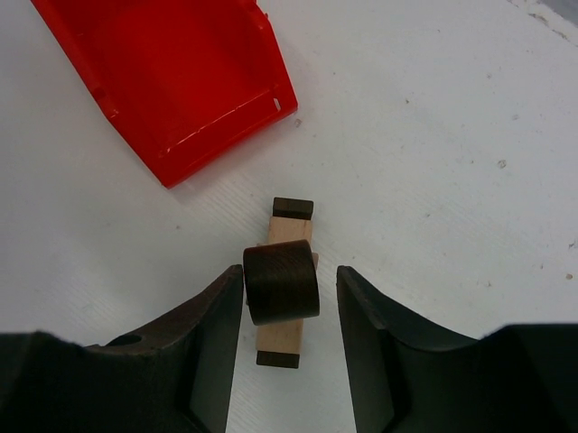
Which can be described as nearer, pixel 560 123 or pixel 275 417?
pixel 275 417

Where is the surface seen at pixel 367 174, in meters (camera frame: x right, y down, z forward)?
(0.056, -0.038, 0.282)

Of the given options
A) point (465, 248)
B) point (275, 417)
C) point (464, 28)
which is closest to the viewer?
point (275, 417)

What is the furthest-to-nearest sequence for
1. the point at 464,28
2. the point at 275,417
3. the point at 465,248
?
1. the point at 464,28
2. the point at 465,248
3. the point at 275,417

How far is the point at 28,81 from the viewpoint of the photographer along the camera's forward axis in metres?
0.279

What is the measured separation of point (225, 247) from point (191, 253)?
0.026m

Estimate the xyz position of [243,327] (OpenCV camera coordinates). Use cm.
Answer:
(-3.9, 7.8, 26.4)

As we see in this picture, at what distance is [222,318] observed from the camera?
0.099 meters

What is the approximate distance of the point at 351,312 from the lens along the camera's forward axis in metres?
0.107

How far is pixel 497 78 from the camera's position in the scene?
0.298 metres

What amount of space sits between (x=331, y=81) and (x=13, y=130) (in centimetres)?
25.4

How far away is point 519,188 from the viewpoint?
0.286 meters

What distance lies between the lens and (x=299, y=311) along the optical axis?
0.150 m

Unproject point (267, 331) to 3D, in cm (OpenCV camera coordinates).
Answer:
(-1.9, 7.1, 23.2)

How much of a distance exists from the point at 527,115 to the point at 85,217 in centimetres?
36.6

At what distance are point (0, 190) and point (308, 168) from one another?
23.5 centimetres

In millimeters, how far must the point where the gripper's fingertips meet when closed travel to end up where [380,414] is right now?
81

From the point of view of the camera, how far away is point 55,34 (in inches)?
8.70

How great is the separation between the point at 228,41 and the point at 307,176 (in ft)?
0.391

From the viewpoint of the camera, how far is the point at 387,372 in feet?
0.221

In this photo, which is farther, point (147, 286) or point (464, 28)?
point (464, 28)

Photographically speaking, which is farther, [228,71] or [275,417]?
[228,71]

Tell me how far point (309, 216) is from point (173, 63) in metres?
0.169

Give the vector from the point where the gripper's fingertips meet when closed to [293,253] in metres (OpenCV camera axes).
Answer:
(0.000, -0.004, 0.002)

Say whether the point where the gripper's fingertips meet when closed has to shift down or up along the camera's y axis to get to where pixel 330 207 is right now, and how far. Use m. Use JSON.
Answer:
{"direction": "up", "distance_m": 0.029}

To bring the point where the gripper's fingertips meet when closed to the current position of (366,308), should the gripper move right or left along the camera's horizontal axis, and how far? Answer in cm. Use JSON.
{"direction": "right", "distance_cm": 2.0}

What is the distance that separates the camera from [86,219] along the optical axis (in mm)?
266
